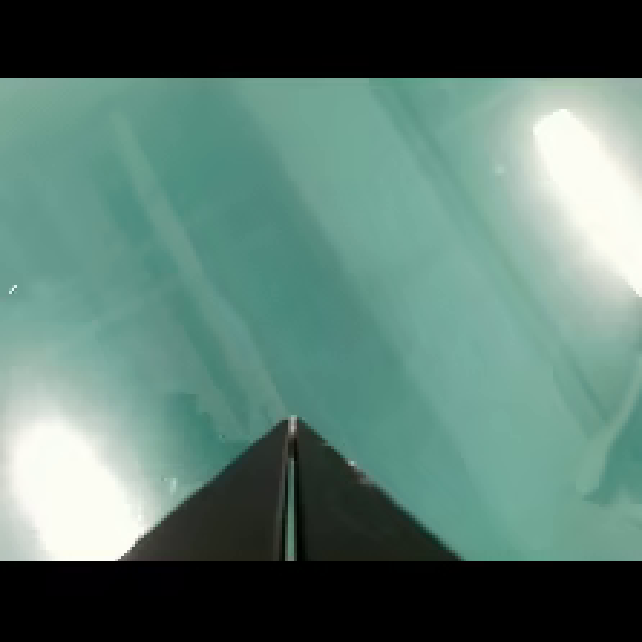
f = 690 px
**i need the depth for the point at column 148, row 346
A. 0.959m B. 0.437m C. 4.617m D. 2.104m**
B. 0.437m

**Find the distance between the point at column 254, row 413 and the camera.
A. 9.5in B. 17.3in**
B. 17.3in

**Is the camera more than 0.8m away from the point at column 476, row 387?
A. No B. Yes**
A. No

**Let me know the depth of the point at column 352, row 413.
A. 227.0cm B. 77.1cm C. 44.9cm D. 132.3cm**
C. 44.9cm

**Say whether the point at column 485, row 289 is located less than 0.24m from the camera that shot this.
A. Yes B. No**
B. No

